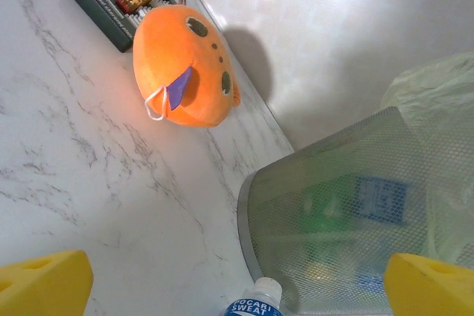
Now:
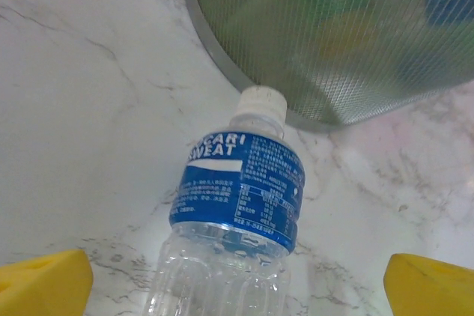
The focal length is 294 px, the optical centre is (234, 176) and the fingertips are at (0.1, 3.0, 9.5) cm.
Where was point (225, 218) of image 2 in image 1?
out of view
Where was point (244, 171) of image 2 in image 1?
out of view
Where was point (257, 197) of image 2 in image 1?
out of view
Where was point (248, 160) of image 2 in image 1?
out of view
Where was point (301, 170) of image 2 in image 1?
out of view
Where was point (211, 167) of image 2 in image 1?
out of view
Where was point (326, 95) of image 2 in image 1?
[300, 295]
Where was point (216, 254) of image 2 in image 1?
out of view
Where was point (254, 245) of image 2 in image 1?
out of view
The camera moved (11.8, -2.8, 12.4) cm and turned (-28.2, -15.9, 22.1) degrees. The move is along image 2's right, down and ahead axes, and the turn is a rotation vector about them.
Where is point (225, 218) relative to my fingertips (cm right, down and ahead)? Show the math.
Match in image 1: out of view, so can't triangulate
Estimated depth ≈ 12.3 cm
Right of the camera = (x − centre x) × depth ÷ focal length = (225 − 234) × 12.3 ÷ 294 = -0.4 cm
Down from the camera = (y − centre y) × depth ÷ focal length = (218 − 176) × 12.3 ÷ 294 = 1.8 cm
Offset = (right, down, depth) − fingertips = (-0.4, 1.8, 12.3) − (0.1, 3.0, 9.5) = (-0.5, -1.2, 2.8) cm
Between the fingers? no
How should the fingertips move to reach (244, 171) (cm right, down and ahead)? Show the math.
Match in image 1: out of view, so can't triangulate
Estimated depth ≈ 12.9 cm
Right of the camera = (x − centre x) × depth ÷ focal length = (244 − 234) × 12.9 ÷ 294 = 0.4 cm
Down from the camera = (y − centre y) × depth ÷ focal length = (171 − 176) × 12.9 ÷ 294 = -0.2 cm
Offset = (right, down, depth) − fingertips = (0.4, -0.2, 12.9) − (0.1, 3.0, 9.5) = (0.3, -3.2, 3.4) cm
Between the fingers? no
